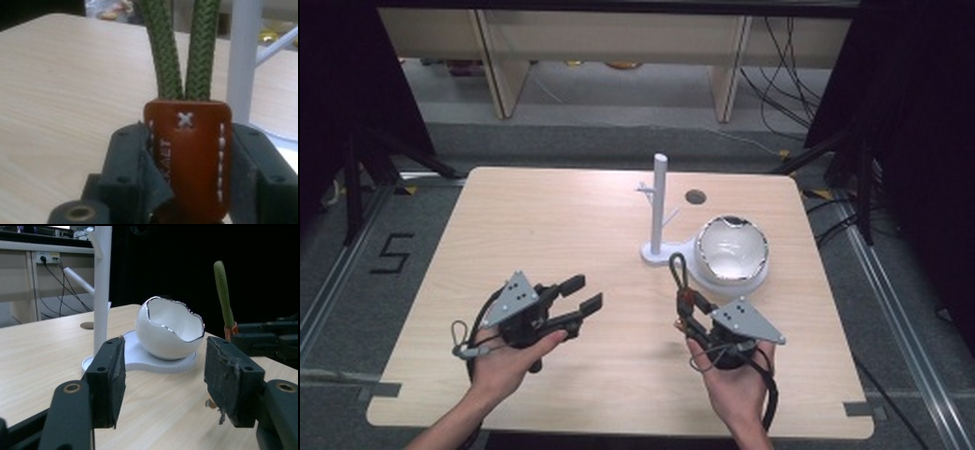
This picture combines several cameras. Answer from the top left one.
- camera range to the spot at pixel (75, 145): 13.2 inches
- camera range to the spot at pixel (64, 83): 17.4 inches
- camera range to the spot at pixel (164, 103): 3.3 inches
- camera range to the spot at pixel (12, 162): 12.5 inches
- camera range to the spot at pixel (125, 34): 22.8 inches
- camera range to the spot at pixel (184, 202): 3.3 inches
